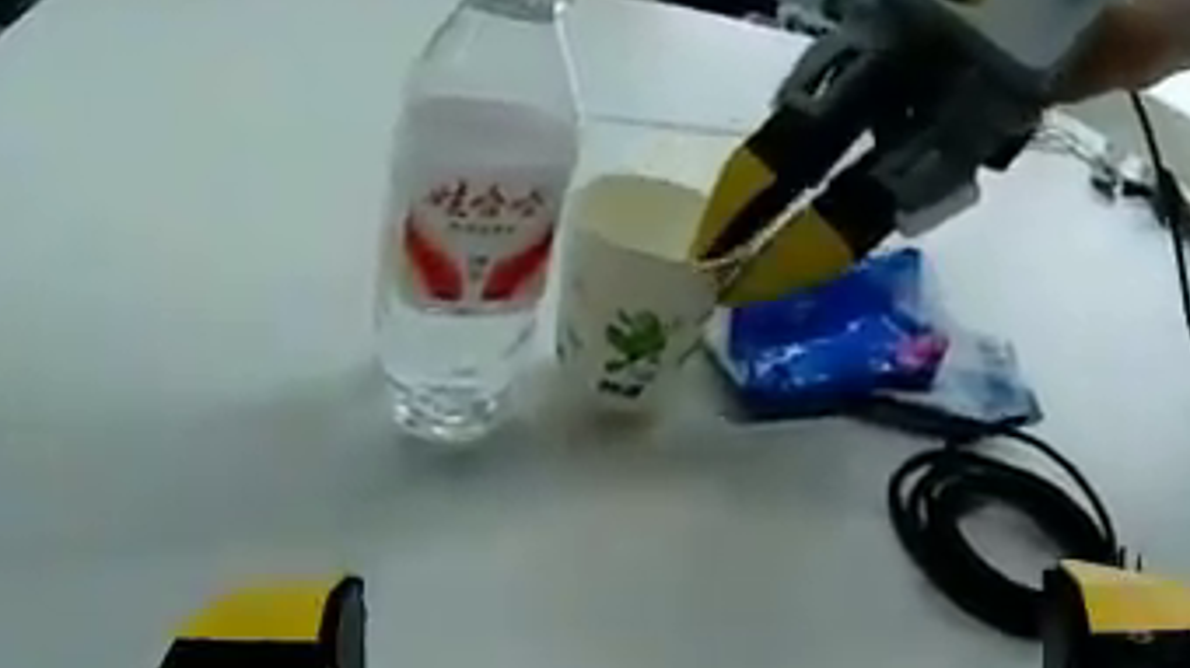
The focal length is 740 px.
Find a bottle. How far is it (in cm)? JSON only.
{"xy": [488, 131], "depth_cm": 19.9}
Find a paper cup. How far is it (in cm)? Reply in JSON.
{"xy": [635, 295], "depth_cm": 26.1}
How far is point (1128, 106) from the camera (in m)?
2.238
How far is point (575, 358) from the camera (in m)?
0.285
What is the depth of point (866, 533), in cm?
27.9
